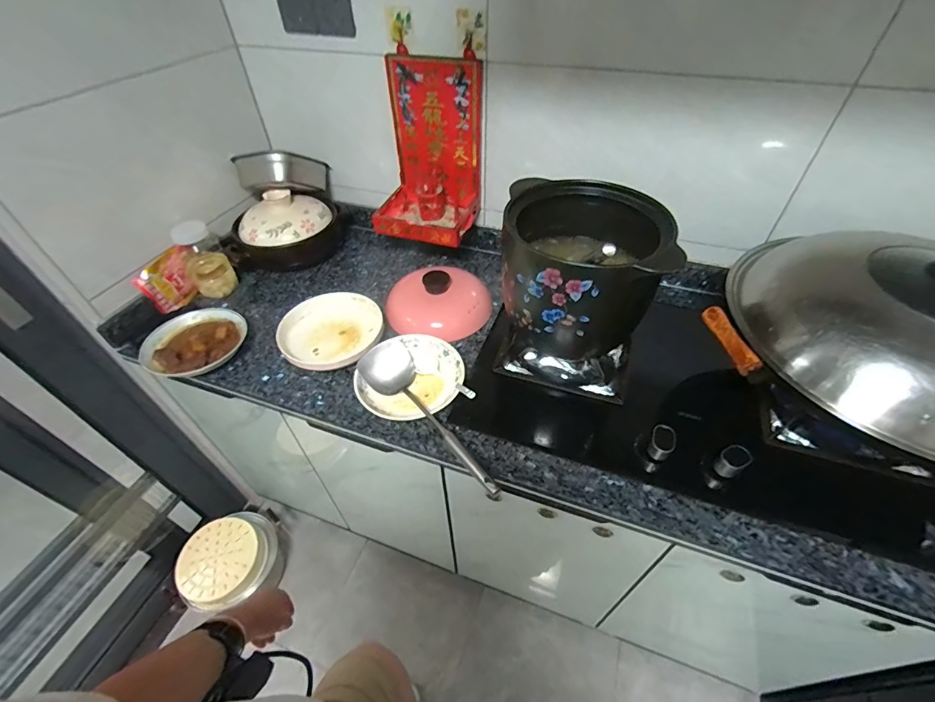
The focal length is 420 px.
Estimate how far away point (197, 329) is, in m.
0.848
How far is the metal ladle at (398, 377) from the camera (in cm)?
72.5
